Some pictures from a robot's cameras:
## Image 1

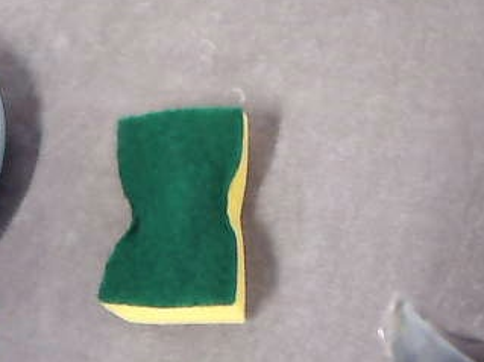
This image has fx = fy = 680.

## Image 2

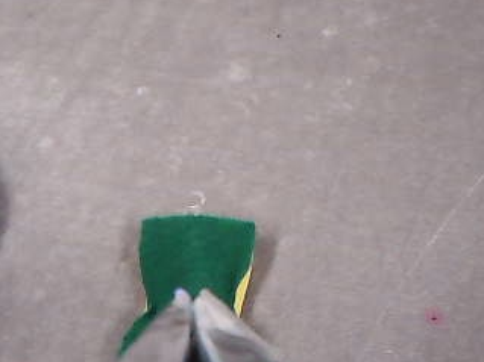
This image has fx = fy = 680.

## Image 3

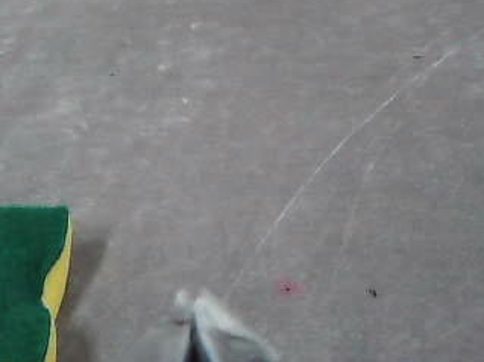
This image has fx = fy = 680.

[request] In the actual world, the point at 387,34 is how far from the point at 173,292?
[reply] ~323 millimeters.
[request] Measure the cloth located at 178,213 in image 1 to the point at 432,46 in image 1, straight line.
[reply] ~156 millimeters.
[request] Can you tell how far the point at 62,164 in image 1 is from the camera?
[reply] ~387 millimeters.
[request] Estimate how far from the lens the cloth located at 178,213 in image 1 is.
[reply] ~316 millimeters.
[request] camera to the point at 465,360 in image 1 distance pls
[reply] ~87 millimeters.
